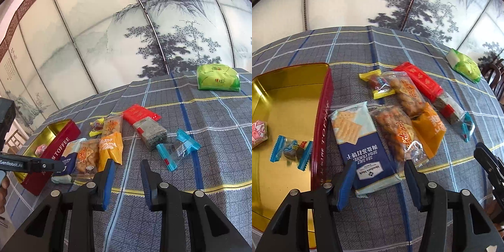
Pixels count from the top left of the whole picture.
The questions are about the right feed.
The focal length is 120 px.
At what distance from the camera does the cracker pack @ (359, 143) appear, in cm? 14.5 centimetres.
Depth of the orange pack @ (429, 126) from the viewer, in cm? 16.2 centimetres.
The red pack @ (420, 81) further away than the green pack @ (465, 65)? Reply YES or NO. NO.
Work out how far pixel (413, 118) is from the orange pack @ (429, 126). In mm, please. 32 millimetres.
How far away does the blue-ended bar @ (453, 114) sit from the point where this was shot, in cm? 19.1 centimetres.
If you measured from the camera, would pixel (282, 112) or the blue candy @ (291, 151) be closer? The blue candy @ (291, 151).
